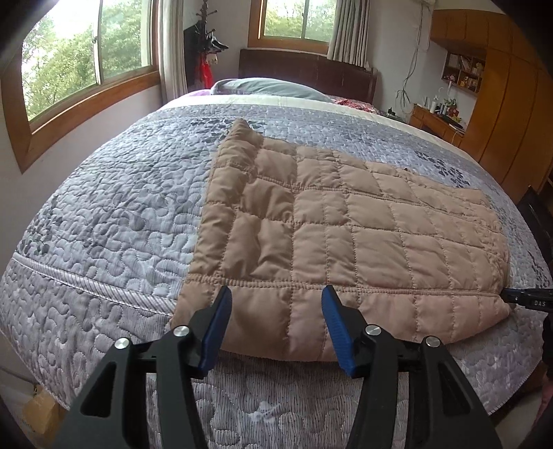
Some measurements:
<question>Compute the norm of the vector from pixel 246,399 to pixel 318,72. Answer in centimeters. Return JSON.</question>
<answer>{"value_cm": 295}</answer>
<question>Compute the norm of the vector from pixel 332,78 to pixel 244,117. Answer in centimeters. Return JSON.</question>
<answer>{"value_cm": 246}</answer>
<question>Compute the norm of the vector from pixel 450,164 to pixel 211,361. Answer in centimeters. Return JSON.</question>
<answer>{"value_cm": 76}</answer>
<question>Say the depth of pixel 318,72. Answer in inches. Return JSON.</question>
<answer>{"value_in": 81}</answer>
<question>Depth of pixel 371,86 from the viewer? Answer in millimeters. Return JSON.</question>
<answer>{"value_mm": 2073}</answer>
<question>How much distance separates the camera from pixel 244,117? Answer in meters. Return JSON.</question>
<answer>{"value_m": 0.48}</answer>
